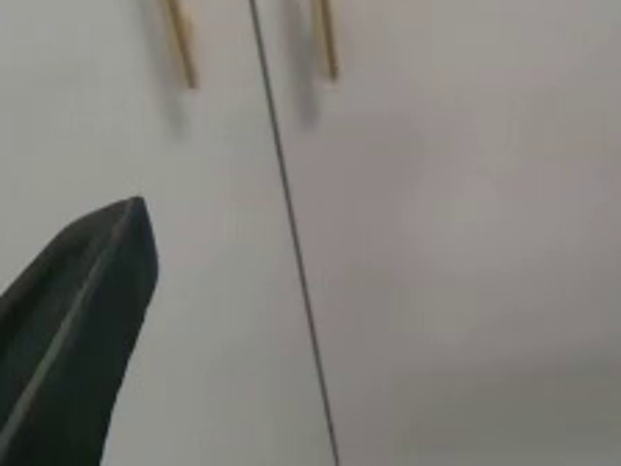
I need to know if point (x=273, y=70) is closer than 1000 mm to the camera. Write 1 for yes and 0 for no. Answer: 1
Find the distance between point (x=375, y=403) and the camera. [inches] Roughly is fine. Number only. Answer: 29
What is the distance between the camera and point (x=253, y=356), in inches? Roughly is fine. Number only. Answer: 28
